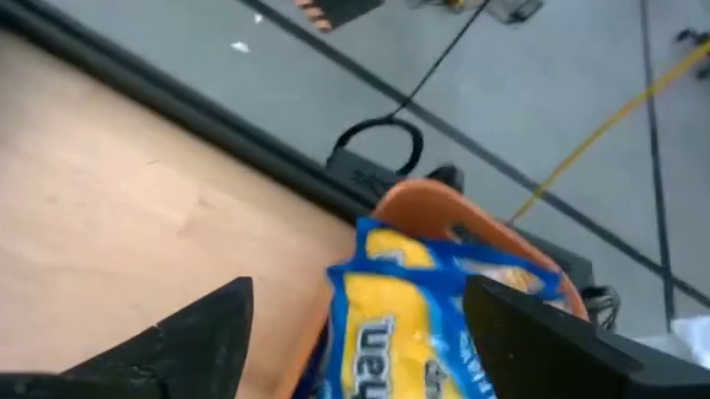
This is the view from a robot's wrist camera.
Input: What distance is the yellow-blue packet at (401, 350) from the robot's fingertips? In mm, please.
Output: 58 mm
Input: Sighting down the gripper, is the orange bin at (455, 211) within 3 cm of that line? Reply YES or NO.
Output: NO
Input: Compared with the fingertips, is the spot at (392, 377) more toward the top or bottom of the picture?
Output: bottom
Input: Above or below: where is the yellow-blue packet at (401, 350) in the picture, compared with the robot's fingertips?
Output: below
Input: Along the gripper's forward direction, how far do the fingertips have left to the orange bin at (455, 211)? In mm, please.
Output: 108 mm
